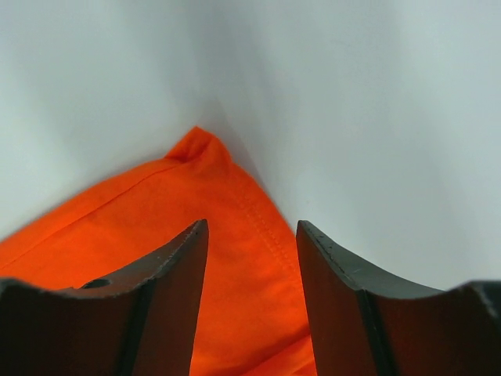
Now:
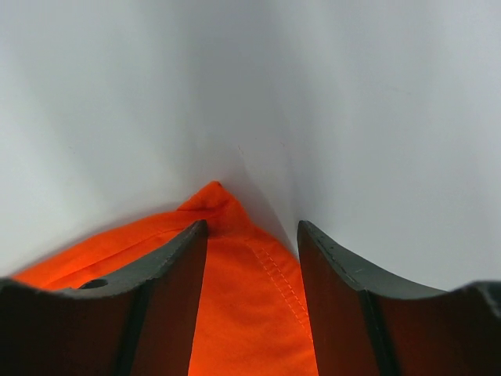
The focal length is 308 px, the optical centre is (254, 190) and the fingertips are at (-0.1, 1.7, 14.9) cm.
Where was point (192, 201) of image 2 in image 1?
[178, 148]
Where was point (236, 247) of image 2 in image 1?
[216, 188]
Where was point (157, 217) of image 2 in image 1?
[148, 165]
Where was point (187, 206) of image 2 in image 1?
[174, 153]
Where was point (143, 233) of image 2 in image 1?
[136, 178]
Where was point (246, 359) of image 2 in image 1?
[230, 297]
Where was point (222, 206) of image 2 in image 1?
[206, 150]
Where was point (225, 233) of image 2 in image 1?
[207, 174]
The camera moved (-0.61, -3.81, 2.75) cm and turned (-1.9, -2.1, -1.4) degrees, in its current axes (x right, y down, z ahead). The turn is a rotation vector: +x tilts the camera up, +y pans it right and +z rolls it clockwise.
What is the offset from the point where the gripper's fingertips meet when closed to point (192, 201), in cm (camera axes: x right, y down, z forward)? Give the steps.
Same point in image 1: (178, 148)
Lens distortion: small
Corrected for the turn = (178, 148) rotated by (1.9, 2.1, 1.4) degrees = (191, 136)
Disparity in y = 136 - 201 = -65 px
Pixels from centre = 136 - 190 = -54 px
Depth = (focal length * move down - pixels from centre * move ahead) / disparity = (308 * (-3.81) - (-54) * 2.75) / (-65) = (-1173.48 - (-148.5)) / (-65) = -1024.98 / (-65) = 15.8 cm
Right of the camera = (x - centre x) * depth / focal length = (192 - 254) * 15.8 / 308 = -3.2 cm
Down from the camera = (y - centre y) * depth / focal length = (201 - 190) * 15.8 / 308 = 0.6 cm
From the fingertips = (right, down, depth) - fingertips = (-3.2, 0.6, 15.8) - (-0.1, 1.7, 14.9) = (-3.1, -1.1, 0.9) cm
Between the fingers? maybe
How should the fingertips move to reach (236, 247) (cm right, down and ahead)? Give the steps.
Same point in image 1: (216, 188)
Lens distortion: small
Corrected for the turn = (216, 188) rotated by (1.9, 2.1, 1.4) degrees = (228, 177)
Disparity in y = 177 - 247 = -70 px
Pixels from centre = 177 - 190 = -13 px
Depth = (focal length * move down - pixels from centre * move ahead) / disparity = (308 * (-3.81) - (-13) * 2.75) / (-70) = (-1173.48 - (-35.75)) / (-70) = -1137.73 / (-70) = 16.3 cm
Right of the camera = (x - centre x) * depth / focal length = (236 - 254) * 16.3 / 308 = -1.0 cm
Down from the camera = (y - centre y) * depth / focal length = (247 - 190) * 16.3 / 308 = 3.0 cm
From the fingertips = (right, down, depth) - fingertips = (-1.0, 3.0, 16.3) - (-0.1, 1.7, 14.9) = (-0.9, 1.3, 1.4) cm
Between the fingers? maybe
